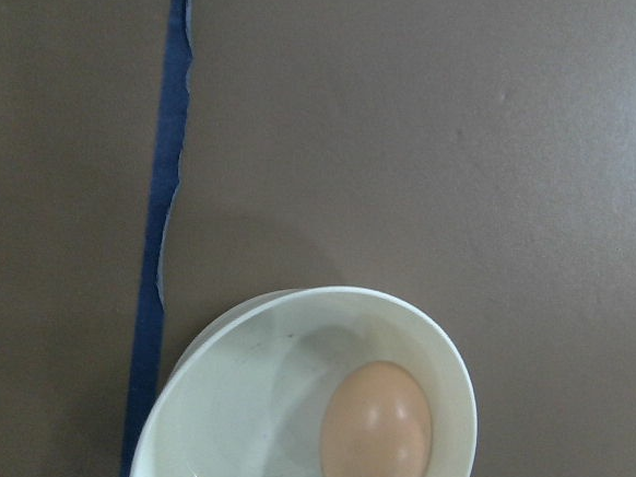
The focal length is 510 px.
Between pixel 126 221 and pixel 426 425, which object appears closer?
pixel 126 221

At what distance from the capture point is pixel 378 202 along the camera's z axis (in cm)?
21.2

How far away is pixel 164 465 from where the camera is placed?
18.7 cm

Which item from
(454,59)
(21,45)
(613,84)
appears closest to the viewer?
(21,45)

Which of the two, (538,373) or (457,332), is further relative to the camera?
(538,373)

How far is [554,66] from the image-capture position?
9.22 inches

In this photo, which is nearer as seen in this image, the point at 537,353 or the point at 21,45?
the point at 21,45

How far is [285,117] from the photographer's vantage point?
0.193 meters

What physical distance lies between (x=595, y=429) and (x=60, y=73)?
0.998 ft

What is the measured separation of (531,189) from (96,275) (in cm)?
19.2

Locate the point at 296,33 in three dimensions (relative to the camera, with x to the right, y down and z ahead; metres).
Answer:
(-0.008, -0.077, 0.191)

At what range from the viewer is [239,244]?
19.4cm

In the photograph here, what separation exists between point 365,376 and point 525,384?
0.098 m

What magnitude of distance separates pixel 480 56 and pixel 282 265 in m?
0.125

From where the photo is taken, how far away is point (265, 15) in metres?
0.186

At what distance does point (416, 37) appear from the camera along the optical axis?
0.682 ft

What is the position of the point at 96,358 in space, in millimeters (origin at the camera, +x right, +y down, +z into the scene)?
(-78, 42, 182)

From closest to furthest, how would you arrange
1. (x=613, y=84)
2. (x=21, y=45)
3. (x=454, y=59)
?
1. (x=21, y=45)
2. (x=454, y=59)
3. (x=613, y=84)

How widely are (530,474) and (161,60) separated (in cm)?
26.2

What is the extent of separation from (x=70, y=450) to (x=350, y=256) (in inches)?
4.94

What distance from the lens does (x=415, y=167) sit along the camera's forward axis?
8.50 inches

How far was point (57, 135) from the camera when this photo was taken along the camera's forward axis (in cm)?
16.8

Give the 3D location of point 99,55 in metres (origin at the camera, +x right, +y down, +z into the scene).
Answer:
(-0.072, -0.061, 0.169)
